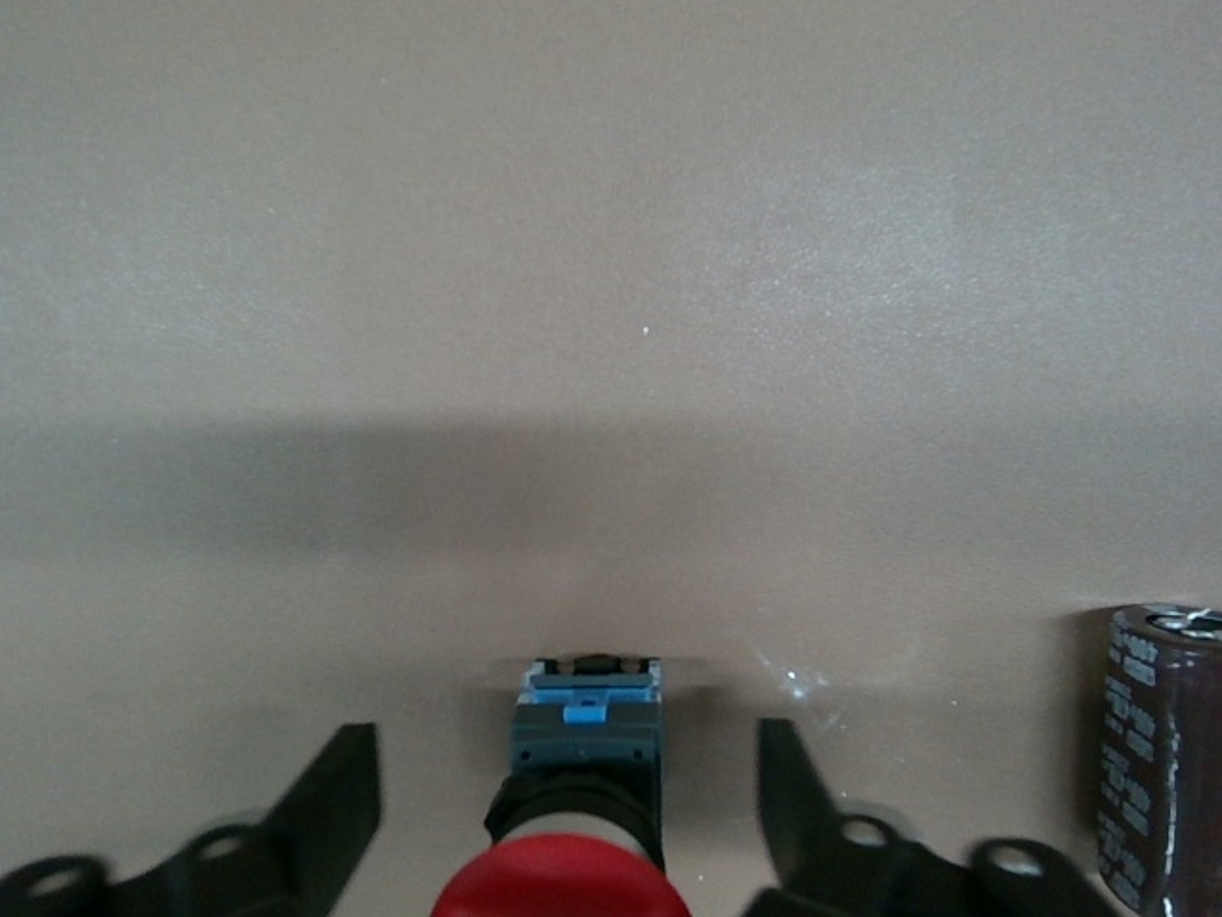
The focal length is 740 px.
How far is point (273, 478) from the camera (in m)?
0.179
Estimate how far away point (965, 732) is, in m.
0.181
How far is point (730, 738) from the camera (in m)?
0.183
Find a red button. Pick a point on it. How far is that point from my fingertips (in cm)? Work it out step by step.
Where the fingertips would meet: pixel (570, 746), depth ≈ 16.4 cm
Red button: pixel (575, 849), depth ≈ 10.9 cm
Forward = object depth - fingertip depth = 10.9 - 16.4 = -5.5 cm
Right of the fingertips ≈ 0.4 cm
Down from the fingertips ≈ -0.6 cm
Straight-line distance = sqrt(forward^2 + right^2 + down^2) = sqrt((-5.5)^2 + 0.4^2 + (-0.6)^2) = 5.5 cm
